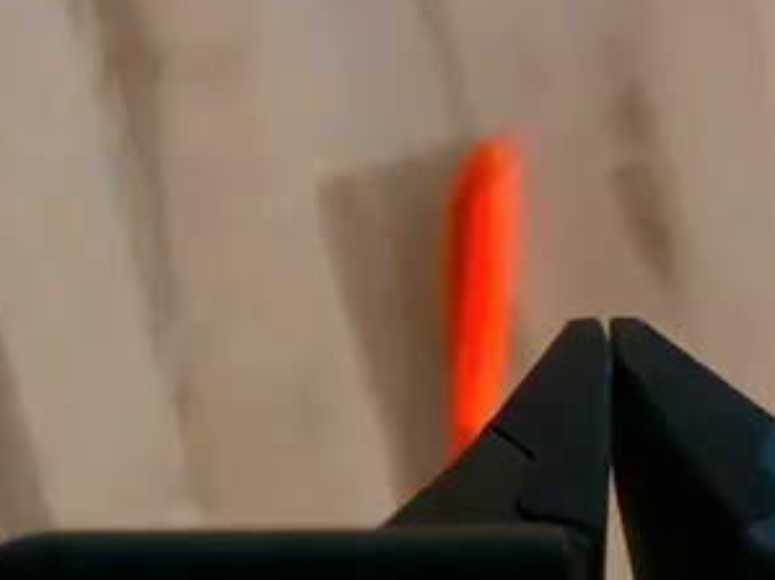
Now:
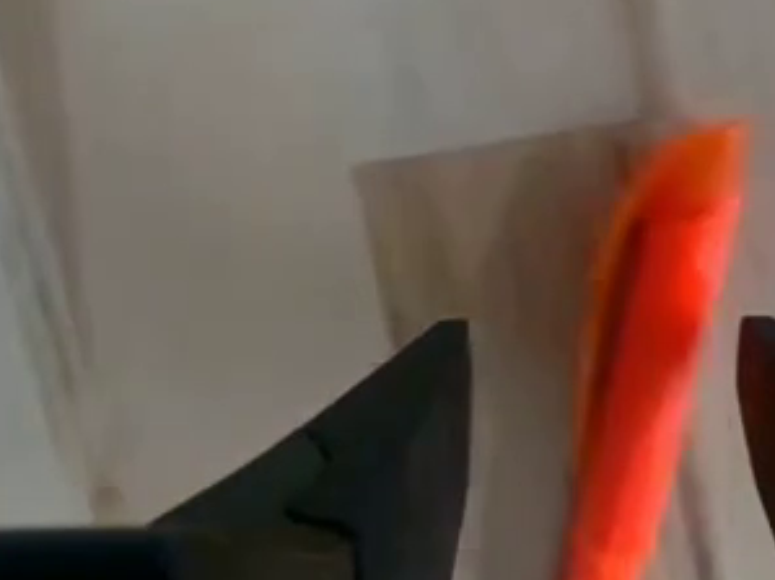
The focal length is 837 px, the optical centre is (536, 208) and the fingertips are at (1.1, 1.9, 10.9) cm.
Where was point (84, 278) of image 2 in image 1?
[172, 263]
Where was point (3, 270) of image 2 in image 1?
[129, 265]
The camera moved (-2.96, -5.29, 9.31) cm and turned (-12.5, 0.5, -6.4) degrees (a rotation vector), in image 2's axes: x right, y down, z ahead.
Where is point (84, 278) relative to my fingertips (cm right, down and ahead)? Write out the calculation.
Match in image 1: (172, 263)
Lens distortion: small
Corrected for the turn = (172, 263) rotated by (12.5, -0.5, 6.4) degrees = (164, 37)
Shift in y = 37 - 278 = -241 px
Pixels from centre = 37 - 208 = -171 px
Depth = (focal length * move down - pixels from centre * move ahead) / shift = (837 * (-5.29) - (-171) * 9.31) / (-241) = (-4427.73 - (-1592.01)) / (-241) = -2835.72 / (-241) = 11.8 cm
Right of the camera = (x - centre x) * depth / focal length = (84 - 536) * 11.8 / 837 = -6.4 cm
Down from the camera = (y - centre y) * depth / focal length = (278 - 208) * 11.8 / 837 = 1.0 cm
Offset = (right, down, depth) - fingertips = (-6.4, 1.0, 11.8) - (1.1, 1.9, 10.9) = (-7.5, -0.9, 0.9) cm
Would the fingertips close on that exact spot? no
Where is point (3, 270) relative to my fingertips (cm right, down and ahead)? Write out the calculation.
Match in image 1: (129, 265)
Lens distortion: small
Corrected for the turn = (129, 265) rotated by (12.5, -0.5, 6.4) degrees = (120, 34)
Shift in y = 34 - 270 = -236 px
Pixels from centre = 34 - 208 = -174 px
Depth = (focal length * move down - pixels from centre * move ahead) / shift = (837 * (-5.29) - (-174) * 9.31) / (-236) = (-4427.73 - (-1619.94)) / (-236) = -2807.79 / (-236) = 11.9 cm
Right of the camera = (x - centre x) * depth / focal length = (3 - 536) * 11.9 / 837 = -7.6 cm
Down from the camera = (y - centre y) * depth / focal length = (270 - 208) * 11.9 / 837 = 0.9 cm
Offset = (right, down, depth) - fingertips = (-7.6, 0.9, 11.9) - (1.1, 1.9, 10.9) = (-8.7, -1.0, 1.0) cm
Would the fingertips close on that exact spot? no
